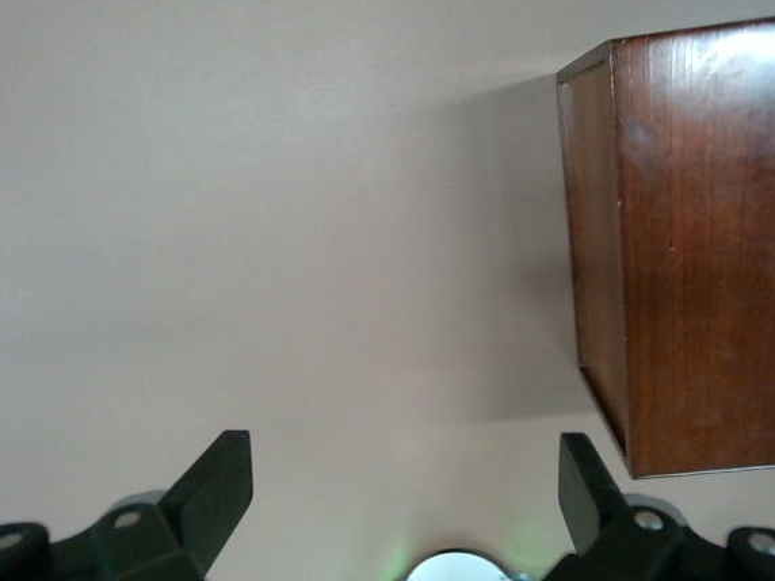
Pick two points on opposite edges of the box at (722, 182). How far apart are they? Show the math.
True size ≈ 33.9 cm
Edges: (710, 27), (744, 466)
Apparent size = √((744 - 710)² + (466 - 27)²) = 440 px
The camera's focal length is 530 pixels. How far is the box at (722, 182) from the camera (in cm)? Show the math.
Depth = focal length · true size / apparent size = 530 · 33.9 / 440 = 40.8 cm
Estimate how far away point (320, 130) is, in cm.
58.7
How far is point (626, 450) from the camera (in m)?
0.439
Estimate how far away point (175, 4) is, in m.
0.563
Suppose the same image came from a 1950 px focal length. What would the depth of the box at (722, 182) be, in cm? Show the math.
Depth = focal length · true size / apparent size = 1950 · 33.9 / 440 = 150.2 cm
